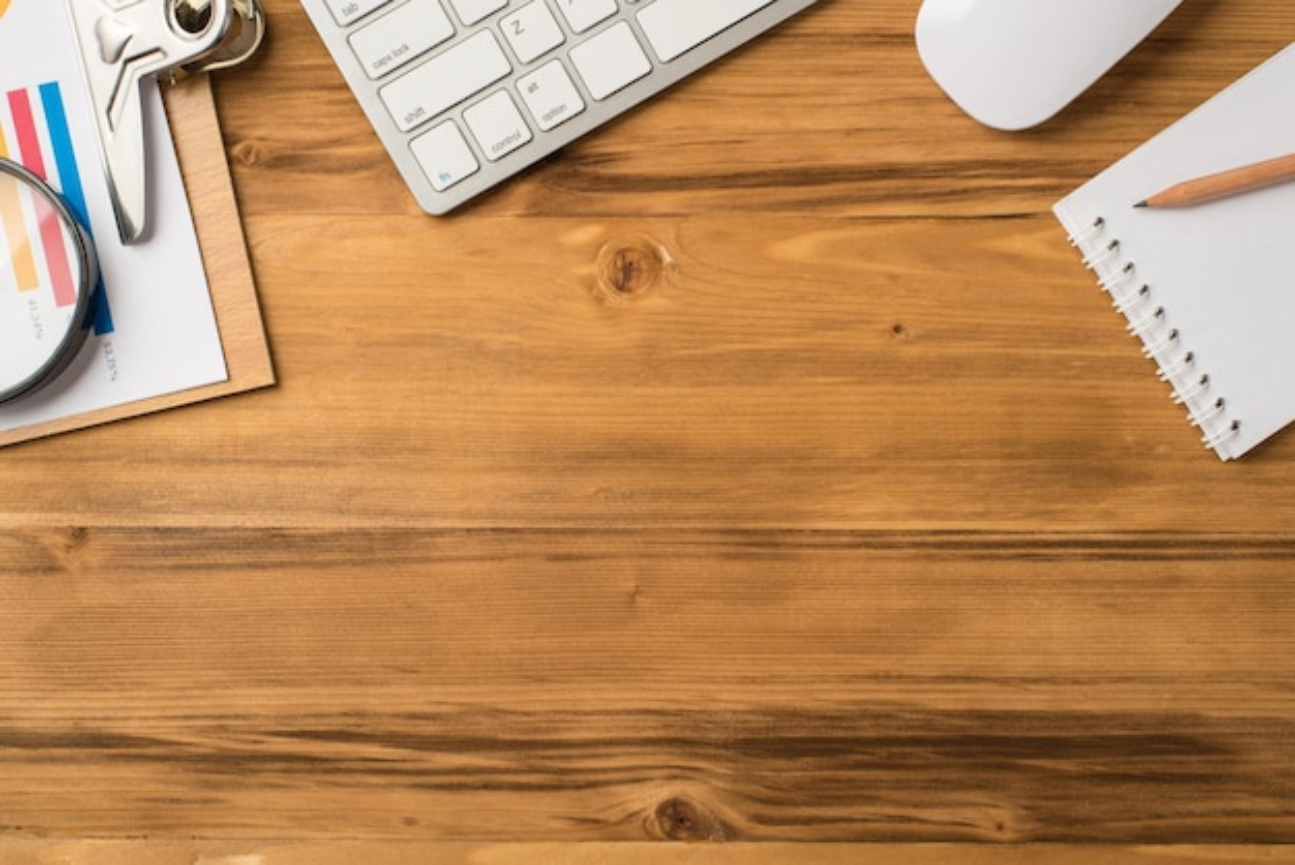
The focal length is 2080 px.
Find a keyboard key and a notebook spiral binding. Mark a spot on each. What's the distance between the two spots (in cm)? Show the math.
Keyboard key: at (445, 81), depth ~ 66.4 cm
Notebook spiral binding: at (1157, 334), depth ~ 67.3 cm
Difference across the image ~ 24.3 cm
Depth difference = 67.3 - 66.4 = 0.9 cm
Total distance = sqrt(difference across the image**2 + depth difference**2) = sqrt(24.3**2 + 0.9**2) = 24.3 cm
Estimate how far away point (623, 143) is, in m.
0.676
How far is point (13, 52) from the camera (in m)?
0.668
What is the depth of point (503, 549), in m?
0.685
